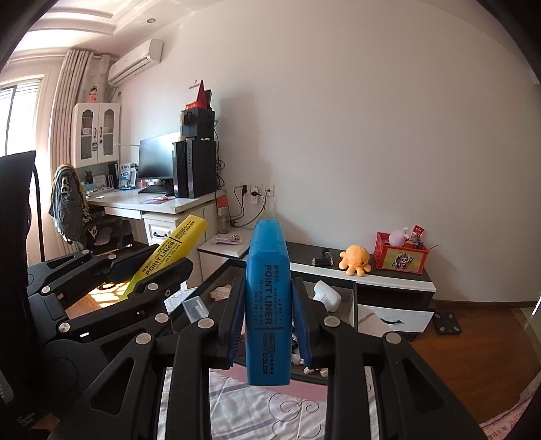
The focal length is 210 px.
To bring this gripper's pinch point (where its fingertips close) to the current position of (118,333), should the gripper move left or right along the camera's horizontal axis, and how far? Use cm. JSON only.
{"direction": "left", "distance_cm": 7.2}

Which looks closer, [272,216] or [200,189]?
[200,189]

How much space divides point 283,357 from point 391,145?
1362 millimetres

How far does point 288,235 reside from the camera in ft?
4.745

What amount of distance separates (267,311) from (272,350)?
0.020 m

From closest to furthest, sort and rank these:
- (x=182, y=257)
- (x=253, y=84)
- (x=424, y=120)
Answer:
(x=182, y=257), (x=424, y=120), (x=253, y=84)

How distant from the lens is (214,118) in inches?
49.09

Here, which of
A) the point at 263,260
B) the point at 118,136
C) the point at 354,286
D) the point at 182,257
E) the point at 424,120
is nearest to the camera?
the point at 263,260

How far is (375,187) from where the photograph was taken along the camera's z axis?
116.2 cm

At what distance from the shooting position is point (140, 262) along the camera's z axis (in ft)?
0.444

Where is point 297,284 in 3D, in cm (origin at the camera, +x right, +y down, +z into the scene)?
(1.6, 2.8, 10.6)

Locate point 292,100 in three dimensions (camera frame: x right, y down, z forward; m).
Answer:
(0.167, -0.851, 1.156)

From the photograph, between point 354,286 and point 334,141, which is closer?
point 354,286

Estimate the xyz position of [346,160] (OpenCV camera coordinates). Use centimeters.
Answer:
(49.6, -44.3, 117.2)

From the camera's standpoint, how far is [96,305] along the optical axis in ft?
3.813

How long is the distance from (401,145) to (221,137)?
1.226 m

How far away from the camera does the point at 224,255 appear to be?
1.189m

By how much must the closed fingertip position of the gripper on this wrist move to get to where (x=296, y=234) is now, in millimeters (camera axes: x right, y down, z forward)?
(205, -22, 1295)

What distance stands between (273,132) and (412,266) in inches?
48.22

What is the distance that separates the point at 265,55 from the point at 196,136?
2.590 feet

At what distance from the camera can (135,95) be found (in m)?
1.516

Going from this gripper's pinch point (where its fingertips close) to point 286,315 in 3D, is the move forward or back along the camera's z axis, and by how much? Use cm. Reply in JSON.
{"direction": "back", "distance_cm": 2.9}

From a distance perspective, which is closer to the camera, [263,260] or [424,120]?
[263,260]

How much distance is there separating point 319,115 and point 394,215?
0.794 metres

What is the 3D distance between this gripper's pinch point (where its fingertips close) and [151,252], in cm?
9.4

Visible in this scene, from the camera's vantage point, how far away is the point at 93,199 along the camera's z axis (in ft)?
4.575

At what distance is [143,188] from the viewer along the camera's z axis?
66.43 inches
